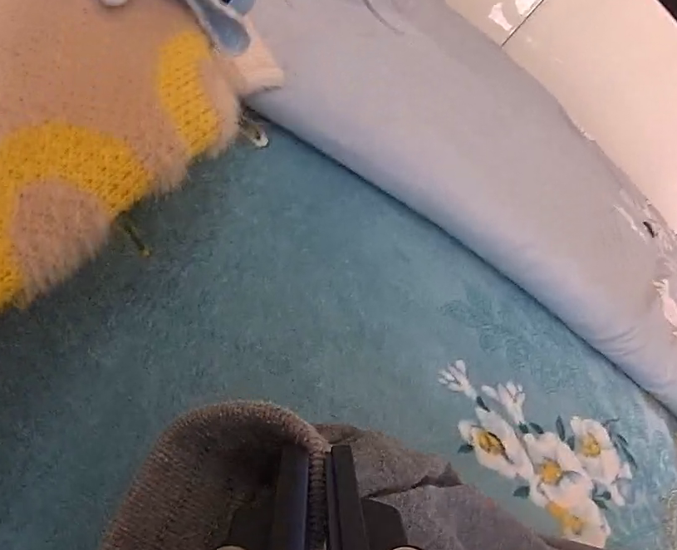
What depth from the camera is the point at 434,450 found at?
27.6cm

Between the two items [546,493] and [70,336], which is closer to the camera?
[70,336]

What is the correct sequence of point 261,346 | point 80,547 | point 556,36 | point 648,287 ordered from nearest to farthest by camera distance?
point 80,547, point 261,346, point 648,287, point 556,36

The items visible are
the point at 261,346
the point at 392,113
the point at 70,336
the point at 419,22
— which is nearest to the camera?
the point at 70,336

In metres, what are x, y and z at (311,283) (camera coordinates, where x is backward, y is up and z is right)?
(-0.302, -0.005, -0.016)

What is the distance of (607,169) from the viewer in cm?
111.3

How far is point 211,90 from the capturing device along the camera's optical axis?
13.5 cm

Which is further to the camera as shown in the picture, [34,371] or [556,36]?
[556,36]

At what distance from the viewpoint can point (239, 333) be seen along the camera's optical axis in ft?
0.814

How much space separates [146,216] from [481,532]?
0.228 metres

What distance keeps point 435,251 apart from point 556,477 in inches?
7.88

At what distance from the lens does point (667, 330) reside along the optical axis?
517 mm

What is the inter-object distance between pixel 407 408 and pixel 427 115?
27.6cm

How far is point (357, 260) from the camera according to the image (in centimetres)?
34.2

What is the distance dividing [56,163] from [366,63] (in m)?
0.395

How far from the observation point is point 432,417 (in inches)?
11.52

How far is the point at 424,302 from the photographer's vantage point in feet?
1.174

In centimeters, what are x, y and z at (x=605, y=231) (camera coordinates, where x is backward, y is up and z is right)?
(-59.4, 6.2, 34.3)

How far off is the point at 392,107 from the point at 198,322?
10.45 inches

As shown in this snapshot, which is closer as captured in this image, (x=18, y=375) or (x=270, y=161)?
(x=18, y=375)

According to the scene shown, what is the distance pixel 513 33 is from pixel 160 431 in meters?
1.638

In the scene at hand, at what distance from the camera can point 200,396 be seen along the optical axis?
0.212 meters

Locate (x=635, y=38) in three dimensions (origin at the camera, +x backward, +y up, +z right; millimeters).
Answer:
(-1351, 800, 982)
